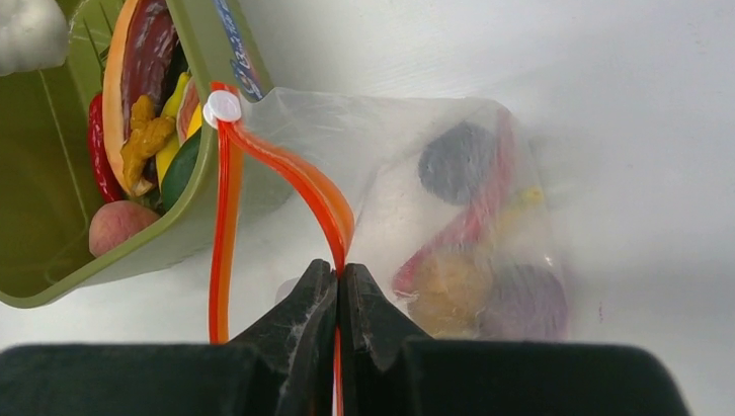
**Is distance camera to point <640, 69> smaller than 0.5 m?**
Yes.

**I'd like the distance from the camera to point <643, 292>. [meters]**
Approx. 0.335 m.

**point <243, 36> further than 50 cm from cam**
No.

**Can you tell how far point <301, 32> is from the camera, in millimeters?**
Approx. 438 mm.

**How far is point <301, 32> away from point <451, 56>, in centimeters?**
Approx. 15.4 cm.

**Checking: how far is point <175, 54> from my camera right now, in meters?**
Approx. 0.435 m.

